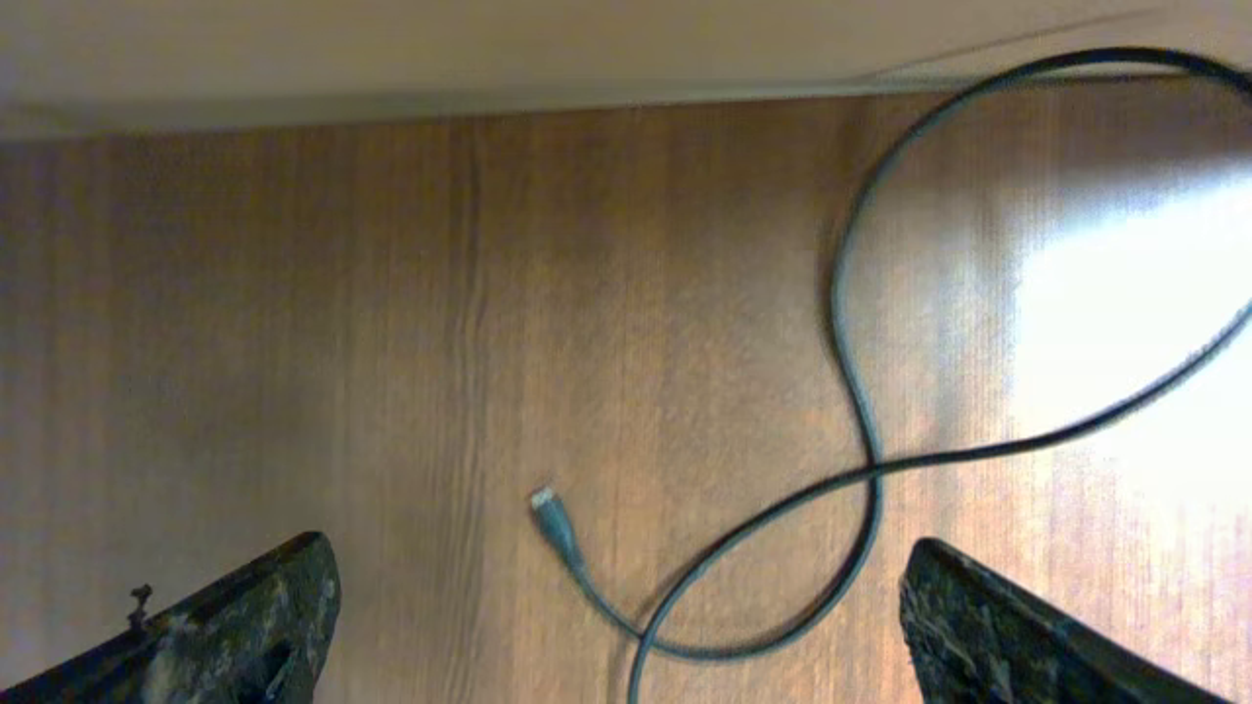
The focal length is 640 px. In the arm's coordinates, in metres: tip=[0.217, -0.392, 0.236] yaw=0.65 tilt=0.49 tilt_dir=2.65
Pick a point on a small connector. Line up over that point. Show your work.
Small connector: pixel (550, 515)
Spot straight below the gripper: (725, 424)
Offset right in the picture ≈ -0.096 m
Offset up in the picture ≈ -0.053 m
Picture right, in the arm's axes = (cos(yaw), sin(yaw)) = (cos(0.65), sin(0.65)) = (0.796, 0.605)
Picture up, in the arm's axes = (-sin(yaw), cos(yaw)) = (-0.605, 0.796)
Move = offset right × picture right + offset up × picture up = -0.096 × (0.796, 0.605) + (-0.053) × (-0.605, 0.796) = (-0.044, -0.100) m
Goal = tip + move = (0.217, -0.392) + (-0.044, -0.100) = (0.173, -0.492) m
Distance to move = √((-0.044)² + (-0.100)²) = 0.109 m
Lined up before the move (within 0.02 m)? 0.109 ≥ 0.02, so no
